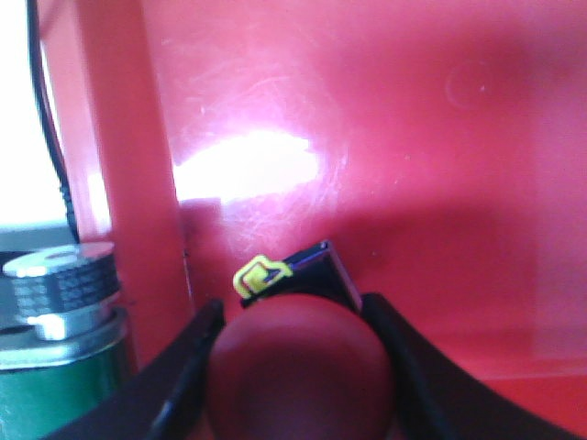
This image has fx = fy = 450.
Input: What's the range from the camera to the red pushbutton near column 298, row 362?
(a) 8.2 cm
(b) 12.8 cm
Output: (a) 8.2 cm
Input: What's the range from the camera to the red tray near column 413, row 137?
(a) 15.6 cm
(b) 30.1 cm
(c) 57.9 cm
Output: (a) 15.6 cm
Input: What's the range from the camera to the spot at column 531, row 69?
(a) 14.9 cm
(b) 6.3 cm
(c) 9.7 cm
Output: (a) 14.9 cm
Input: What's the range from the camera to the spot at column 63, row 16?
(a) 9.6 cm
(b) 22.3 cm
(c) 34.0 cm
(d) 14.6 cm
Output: (d) 14.6 cm
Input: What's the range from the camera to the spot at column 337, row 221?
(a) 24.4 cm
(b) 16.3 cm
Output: (b) 16.3 cm
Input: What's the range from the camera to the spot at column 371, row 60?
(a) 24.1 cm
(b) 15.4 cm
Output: (b) 15.4 cm
